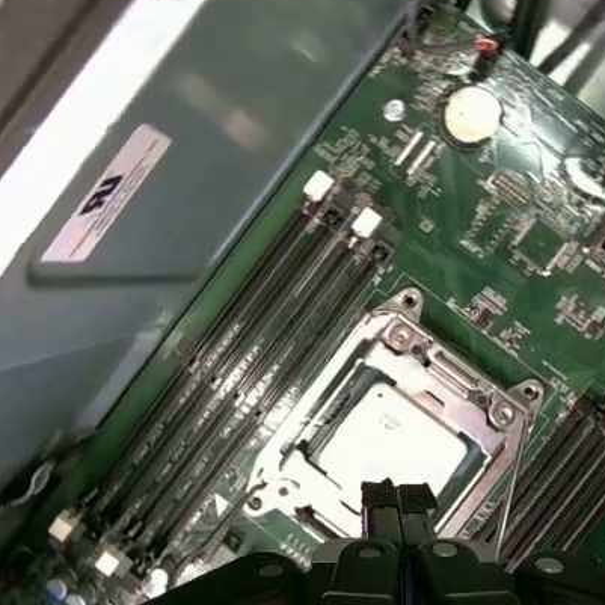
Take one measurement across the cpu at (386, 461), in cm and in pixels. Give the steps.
Physical size ~ 4.2 cm
Edge pixels: (349, 505), (426, 415)
Size in the image = sqrt((426 - 349)**2 + (505 - 415)**2) = 118 px
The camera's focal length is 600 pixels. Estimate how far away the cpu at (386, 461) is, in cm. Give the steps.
Distance = focal length * physical size / size in the image = 600 * 4.2 / 118 = 21.4 cm
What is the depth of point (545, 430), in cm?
21.9
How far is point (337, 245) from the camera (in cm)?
21.5
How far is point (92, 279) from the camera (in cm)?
12.9
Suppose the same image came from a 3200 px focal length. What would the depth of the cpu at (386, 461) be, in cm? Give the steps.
Distance = focal length * physical size / size in the image = 3200 * 4.2 / 118 = 113.9 cm
